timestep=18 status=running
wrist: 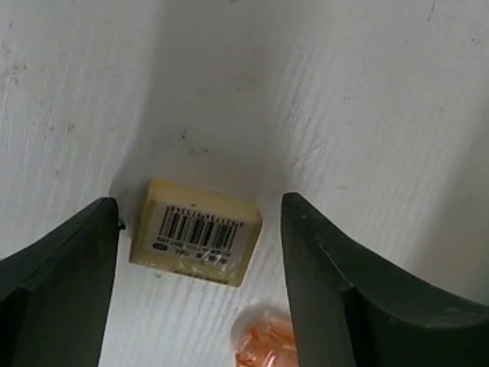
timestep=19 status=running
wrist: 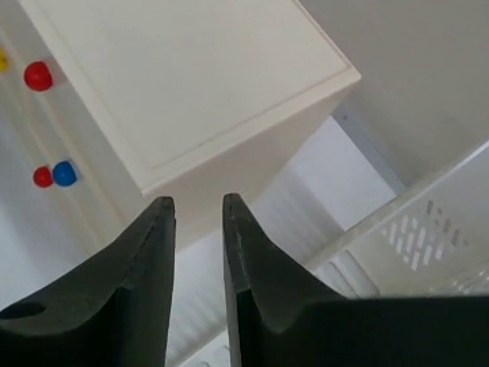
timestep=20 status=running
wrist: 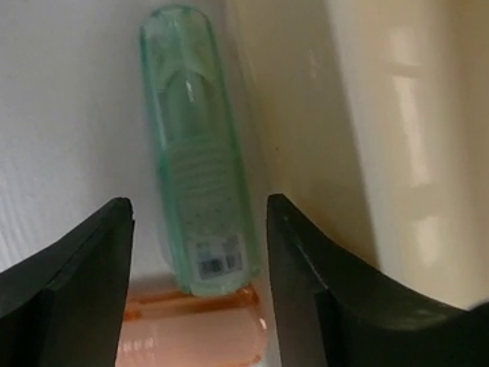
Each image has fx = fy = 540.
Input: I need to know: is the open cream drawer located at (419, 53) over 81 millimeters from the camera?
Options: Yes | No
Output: Yes
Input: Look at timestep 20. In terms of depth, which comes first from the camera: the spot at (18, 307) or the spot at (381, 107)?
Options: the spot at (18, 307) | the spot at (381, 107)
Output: the spot at (18, 307)
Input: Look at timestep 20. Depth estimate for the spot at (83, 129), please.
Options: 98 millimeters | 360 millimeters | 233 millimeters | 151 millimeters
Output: 151 millimeters
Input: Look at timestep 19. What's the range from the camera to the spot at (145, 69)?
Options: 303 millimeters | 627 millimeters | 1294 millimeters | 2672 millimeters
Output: 303 millimeters
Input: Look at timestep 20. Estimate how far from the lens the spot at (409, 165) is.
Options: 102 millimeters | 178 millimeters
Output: 178 millimeters
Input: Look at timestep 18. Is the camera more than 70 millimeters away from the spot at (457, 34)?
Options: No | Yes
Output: Yes
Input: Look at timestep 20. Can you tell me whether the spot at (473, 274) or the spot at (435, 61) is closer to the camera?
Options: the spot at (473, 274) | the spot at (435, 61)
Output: the spot at (435, 61)
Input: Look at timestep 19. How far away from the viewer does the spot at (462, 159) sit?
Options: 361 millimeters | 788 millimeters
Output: 361 millimeters
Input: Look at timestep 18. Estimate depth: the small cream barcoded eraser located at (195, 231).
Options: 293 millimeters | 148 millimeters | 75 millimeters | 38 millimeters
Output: 148 millimeters
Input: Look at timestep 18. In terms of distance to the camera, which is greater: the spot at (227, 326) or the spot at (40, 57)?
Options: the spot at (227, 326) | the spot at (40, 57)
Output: the spot at (227, 326)
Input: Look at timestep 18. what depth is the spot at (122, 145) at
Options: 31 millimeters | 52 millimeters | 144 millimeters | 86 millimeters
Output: 144 millimeters
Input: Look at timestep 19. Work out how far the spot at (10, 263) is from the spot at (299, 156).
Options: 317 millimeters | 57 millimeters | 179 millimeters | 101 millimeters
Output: 317 millimeters
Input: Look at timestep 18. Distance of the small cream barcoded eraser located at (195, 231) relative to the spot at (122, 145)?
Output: 31 millimeters
